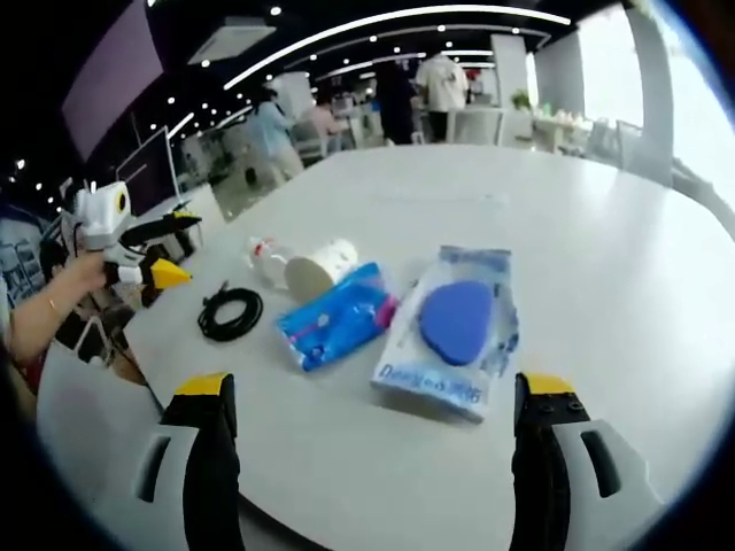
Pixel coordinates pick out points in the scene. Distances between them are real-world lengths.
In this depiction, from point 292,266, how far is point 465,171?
557 mm

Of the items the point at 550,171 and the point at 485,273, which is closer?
the point at 485,273

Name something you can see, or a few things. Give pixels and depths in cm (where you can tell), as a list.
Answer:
- white table (642,265)
- pad pack (340,319): 25.1 cm

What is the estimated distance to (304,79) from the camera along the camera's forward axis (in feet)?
12.82

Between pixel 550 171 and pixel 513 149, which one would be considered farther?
pixel 513 149

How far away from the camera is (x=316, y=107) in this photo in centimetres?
242.2

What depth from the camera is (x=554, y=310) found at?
0.22 m

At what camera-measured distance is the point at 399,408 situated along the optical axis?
0.19 m

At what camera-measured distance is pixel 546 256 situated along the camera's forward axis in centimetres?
29.2

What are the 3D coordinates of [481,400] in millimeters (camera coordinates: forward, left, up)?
(158, -86, -102)

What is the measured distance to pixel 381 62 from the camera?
2.03 metres

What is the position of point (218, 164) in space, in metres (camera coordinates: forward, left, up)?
(4.332, 3.477, 2.402)

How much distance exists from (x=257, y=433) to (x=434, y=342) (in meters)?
0.20

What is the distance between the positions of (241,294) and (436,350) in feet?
0.98

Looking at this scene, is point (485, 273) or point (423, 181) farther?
point (423, 181)

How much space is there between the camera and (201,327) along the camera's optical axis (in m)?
0.29

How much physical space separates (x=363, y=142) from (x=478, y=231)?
378.7 centimetres

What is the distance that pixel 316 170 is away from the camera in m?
0.90
